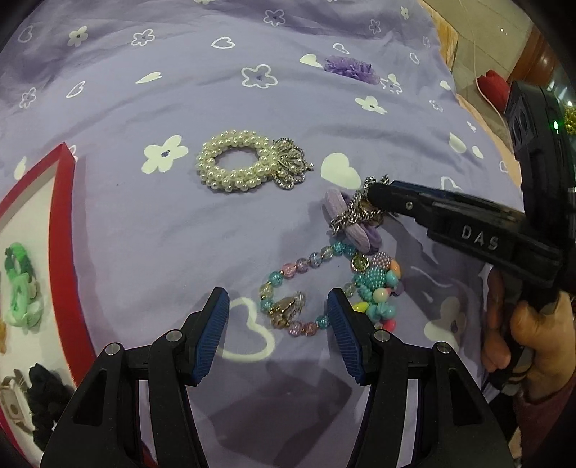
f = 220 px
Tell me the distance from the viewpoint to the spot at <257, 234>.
About 140 mm.
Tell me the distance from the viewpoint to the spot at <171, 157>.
About 159 mm.
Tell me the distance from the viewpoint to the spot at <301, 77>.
About 224 mm.
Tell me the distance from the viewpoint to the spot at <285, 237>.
About 142 mm.
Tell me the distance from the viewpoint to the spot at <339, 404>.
About 95 mm.
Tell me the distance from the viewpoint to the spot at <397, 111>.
About 235 mm.
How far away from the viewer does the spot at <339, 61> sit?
About 240 mm.
